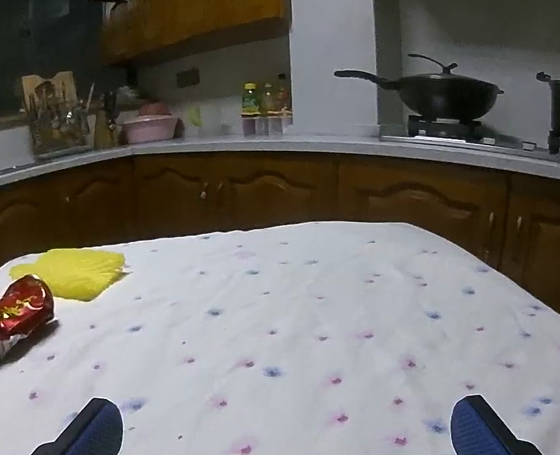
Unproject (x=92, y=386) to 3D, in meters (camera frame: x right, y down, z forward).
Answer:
(-0.138, 0.111, 0.253)

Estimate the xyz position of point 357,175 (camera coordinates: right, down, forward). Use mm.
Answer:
(205, -142, 1061)

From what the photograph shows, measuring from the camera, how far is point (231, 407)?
23.5 centimetres

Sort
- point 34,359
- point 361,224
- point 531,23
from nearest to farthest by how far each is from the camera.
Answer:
1. point 34,359
2. point 361,224
3. point 531,23

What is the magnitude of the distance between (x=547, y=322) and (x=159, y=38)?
1937mm

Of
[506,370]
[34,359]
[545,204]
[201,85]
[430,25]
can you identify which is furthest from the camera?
[201,85]

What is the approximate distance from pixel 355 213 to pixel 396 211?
0.388ft

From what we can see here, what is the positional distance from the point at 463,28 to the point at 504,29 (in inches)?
6.33

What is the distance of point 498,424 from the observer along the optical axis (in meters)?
0.081

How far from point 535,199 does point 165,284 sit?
82.0 cm

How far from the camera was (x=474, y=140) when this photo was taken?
996mm

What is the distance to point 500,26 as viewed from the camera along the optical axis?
3.866 ft

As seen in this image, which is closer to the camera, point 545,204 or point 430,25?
point 545,204

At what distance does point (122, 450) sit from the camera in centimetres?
19.4

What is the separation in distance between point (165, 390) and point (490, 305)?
30.7cm

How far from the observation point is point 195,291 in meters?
0.413

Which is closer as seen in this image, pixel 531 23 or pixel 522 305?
pixel 522 305

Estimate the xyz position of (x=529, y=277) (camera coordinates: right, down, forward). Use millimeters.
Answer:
(609, 102, 841)

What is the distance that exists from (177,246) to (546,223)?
803mm

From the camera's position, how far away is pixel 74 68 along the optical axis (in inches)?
74.93

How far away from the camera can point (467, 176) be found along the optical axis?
0.889 m

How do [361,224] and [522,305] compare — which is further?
[361,224]

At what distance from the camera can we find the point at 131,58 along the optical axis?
6.363 feet
